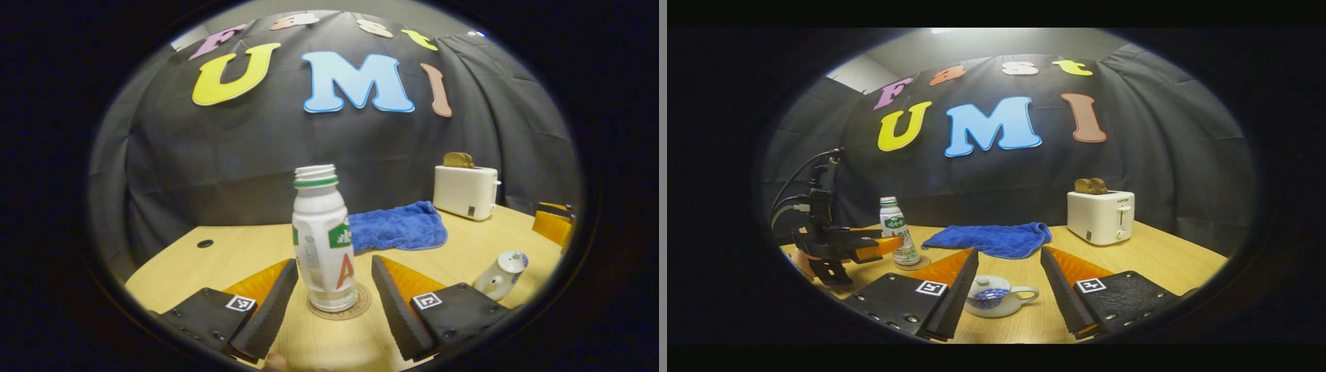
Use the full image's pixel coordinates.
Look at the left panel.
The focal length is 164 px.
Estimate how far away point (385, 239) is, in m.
0.344
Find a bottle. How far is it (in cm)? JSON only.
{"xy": [323, 242], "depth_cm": 13.6}
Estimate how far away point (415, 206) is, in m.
0.440
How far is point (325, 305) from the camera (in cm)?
15.8
